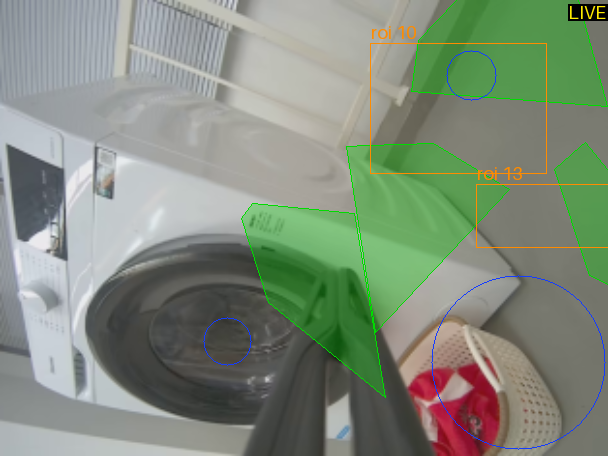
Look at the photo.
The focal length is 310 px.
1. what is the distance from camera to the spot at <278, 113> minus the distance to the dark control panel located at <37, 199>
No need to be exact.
~73 cm
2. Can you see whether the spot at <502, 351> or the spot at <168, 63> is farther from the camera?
The spot at <168, 63>
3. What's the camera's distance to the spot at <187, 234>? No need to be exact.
~45 cm
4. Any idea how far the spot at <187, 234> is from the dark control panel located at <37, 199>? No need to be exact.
~21 cm
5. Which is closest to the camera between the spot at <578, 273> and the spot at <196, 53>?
The spot at <578, 273>
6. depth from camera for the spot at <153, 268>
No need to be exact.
~43 cm
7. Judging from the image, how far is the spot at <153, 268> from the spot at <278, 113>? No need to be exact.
~89 cm
